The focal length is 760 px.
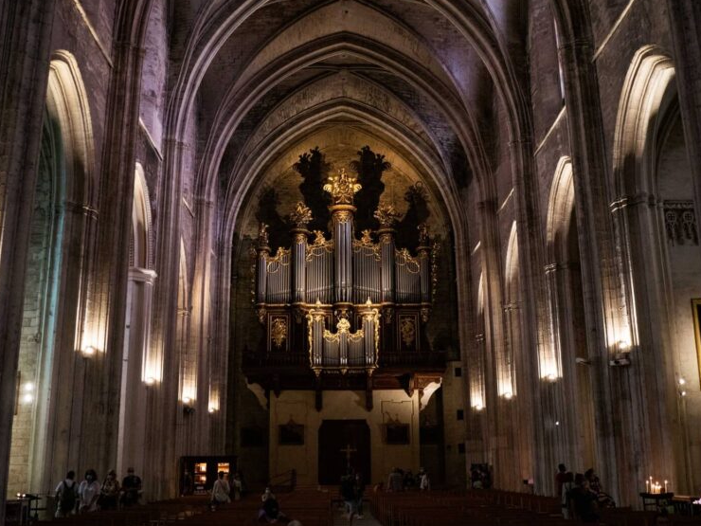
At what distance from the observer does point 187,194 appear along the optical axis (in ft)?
91.8

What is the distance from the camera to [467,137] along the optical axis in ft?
98.2

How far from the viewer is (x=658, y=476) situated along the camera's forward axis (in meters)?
14.7

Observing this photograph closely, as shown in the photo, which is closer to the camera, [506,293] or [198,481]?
[198,481]

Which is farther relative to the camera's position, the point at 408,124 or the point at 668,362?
the point at 408,124

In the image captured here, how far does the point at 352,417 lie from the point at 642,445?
21594 millimetres

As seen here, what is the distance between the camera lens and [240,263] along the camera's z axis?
37.6m

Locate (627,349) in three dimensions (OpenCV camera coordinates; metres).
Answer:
(5.69, 1.77, 15.73)

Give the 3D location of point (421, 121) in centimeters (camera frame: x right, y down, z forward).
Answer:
(315, -631, 3392)

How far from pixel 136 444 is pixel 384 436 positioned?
16.5 m

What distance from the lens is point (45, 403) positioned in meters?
17.3

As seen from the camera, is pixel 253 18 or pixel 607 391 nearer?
pixel 607 391

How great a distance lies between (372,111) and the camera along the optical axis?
3507cm

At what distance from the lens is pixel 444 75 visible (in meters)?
29.9

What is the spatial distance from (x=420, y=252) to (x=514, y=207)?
40.2ft

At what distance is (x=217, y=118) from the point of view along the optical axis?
96.6 feet

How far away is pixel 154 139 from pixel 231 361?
52.3 ft

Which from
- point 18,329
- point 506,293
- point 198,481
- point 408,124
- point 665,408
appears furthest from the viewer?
point 408,124

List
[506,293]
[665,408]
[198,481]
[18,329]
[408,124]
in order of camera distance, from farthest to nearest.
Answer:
[408,124]
[506,293]
[198,481]
[665,408]
[18,329]

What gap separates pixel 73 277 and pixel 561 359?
12.9 meters

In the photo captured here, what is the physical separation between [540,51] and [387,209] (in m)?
15.7

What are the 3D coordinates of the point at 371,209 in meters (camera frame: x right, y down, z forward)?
(1.06, -2.65, 37.89)

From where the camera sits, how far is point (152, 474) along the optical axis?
20607mm
